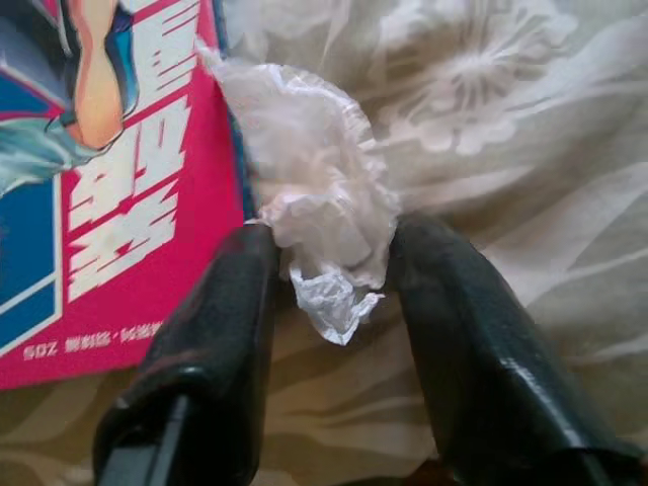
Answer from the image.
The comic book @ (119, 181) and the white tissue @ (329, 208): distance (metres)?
A straight line from the comic book @ (119, 181) to the white tissue @ (329, 208) would be 0.057 metres long.
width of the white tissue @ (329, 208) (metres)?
A gripper closing on the white tissue @ (329, 208) needs an opening of about 0.034 metres.
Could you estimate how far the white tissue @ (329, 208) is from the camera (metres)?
The distance from the camera to the white tissue @ (329, 208) comes out to 0.103 metres.
